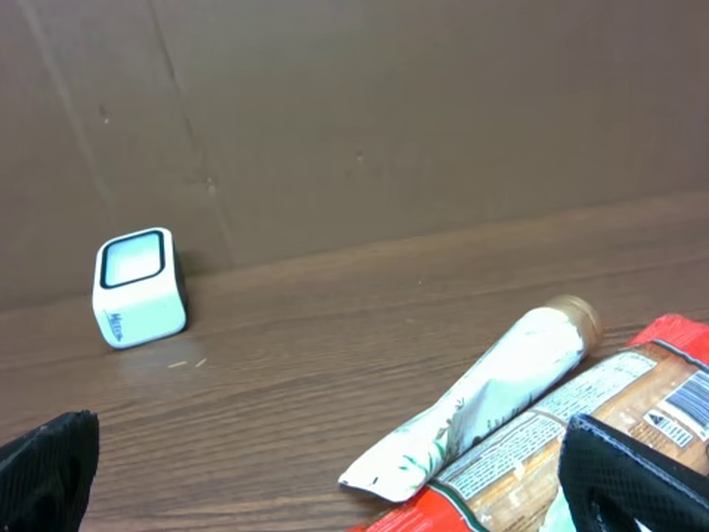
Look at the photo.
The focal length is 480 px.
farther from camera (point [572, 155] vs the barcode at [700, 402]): point [572, 155]
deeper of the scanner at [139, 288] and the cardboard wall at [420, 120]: the cardboard wall
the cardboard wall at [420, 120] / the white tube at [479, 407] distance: 0.380 m
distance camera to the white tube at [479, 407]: 0.295 m
